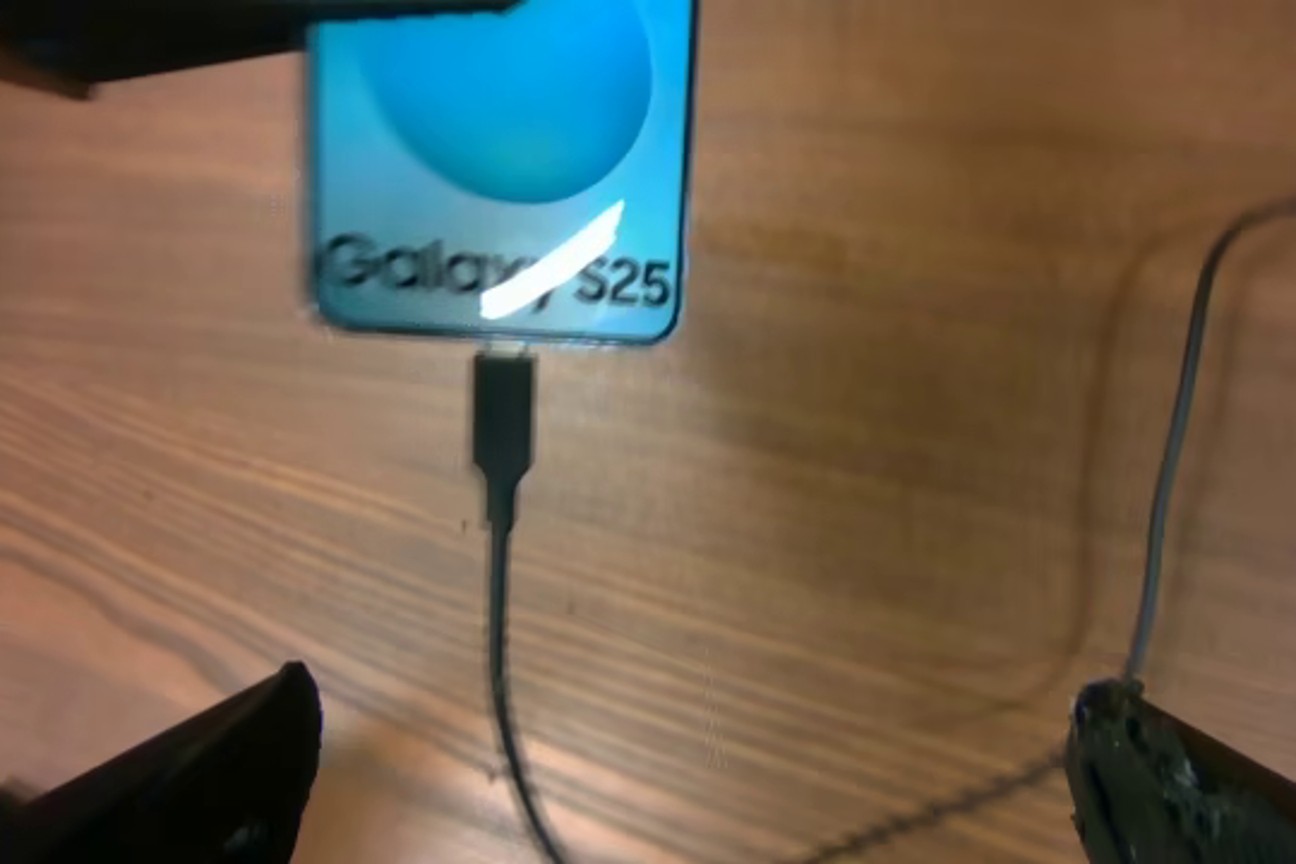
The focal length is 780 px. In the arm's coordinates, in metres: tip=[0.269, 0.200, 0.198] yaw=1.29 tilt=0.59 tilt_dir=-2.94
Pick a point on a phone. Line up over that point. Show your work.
Phone: at (502, 118)
Going straight down, the gripper lands at: (861, 568)
Offset right in the picture ≈ -0.046 m
Offset up in the picture ≈ 0.094 m
Picture right, in the arm's axes = (cos(yaw), sin(yaw)) = (cos(1.29), sin(1.29)) = (0.277, 0.961)
Picture up, in the arm's axes = (-sin(yaw), cos(yaw)) = (-0.961, 0.277)
Move = offset right × picture right + offset up × picture up = -0.046 × (0.277, 0.961) + 0.094 × (-0.961, 0.277) = (-0.103, -0.018) m
Goal = tip + move = (0.269, 0.200) + (-0.103, -0.018) = (0.166, 0.182) m
Length of the move = √((-0.103)² + (-0.018)²) = 0.105 m
Lined up before moving (within 0.02 m)? 0.105 ≥ 0.02, so no
